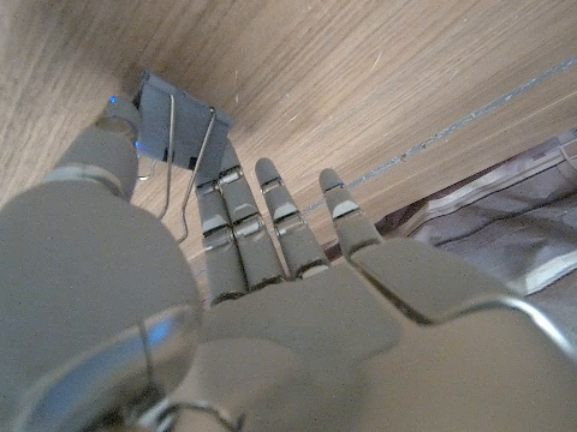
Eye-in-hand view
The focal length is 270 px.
A straight line from the spot at 125,33 to the paper clamp near 179,125 would be 1.6 in long.
The distance from the camera to the spot at 149,187 is 8.5 in.
The distance between the lens and the spot at 442,18 is 7.2 in.
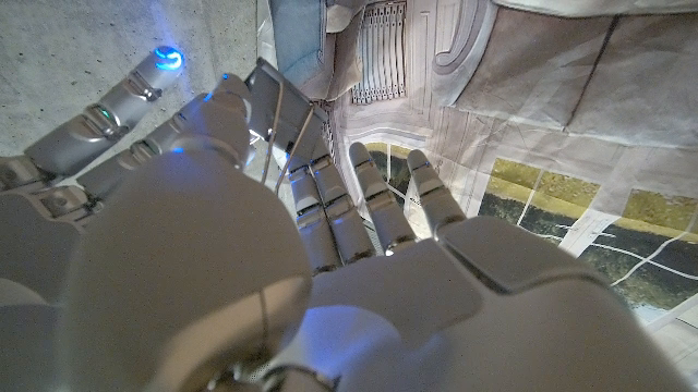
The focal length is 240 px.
A straight line from the spot at 563,80 to the spot at 301,141 would be 18.3 in long.
The distance from the camera to the spot at 519,61 is 16.6 in.
The distance between the lens and the paper clamp near 269,97 is 5.1 in.
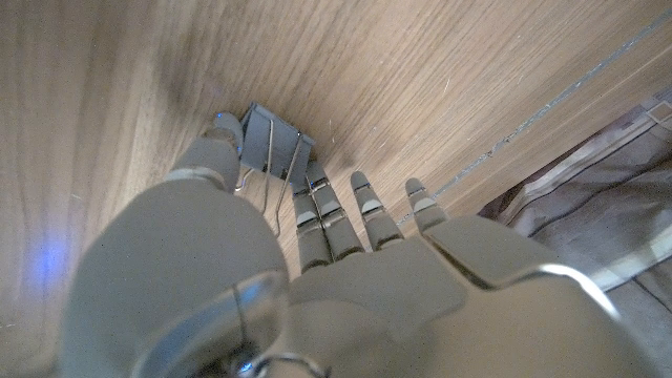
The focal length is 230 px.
A straight line from the spot at 511,37 to the spot at 186,108 would be 8.7 in long.
The distance from the camera to the clamp near 267,139 is 5.3 in.
The distance between the lens and the spot at 55,53 is 3.5 in.
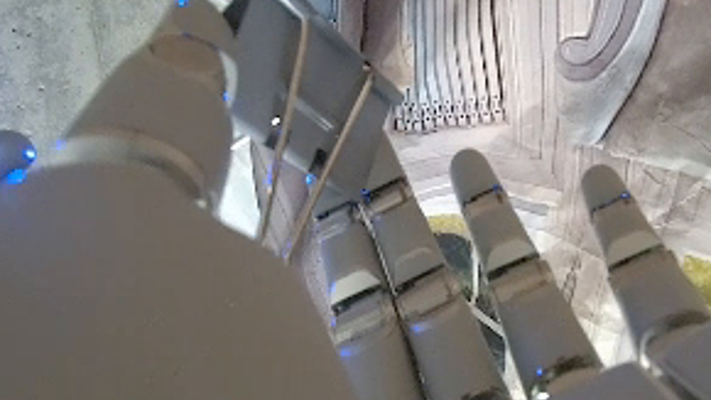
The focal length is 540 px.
A straight line from the paper clamp near 290,60 to the spot at 444,121 would be 19.7 in long.
The distance from the camera to the spot at 584,229 is 21.9 in.
The distance between the lens and the paper clamp near 290,60 is 5.6 in.
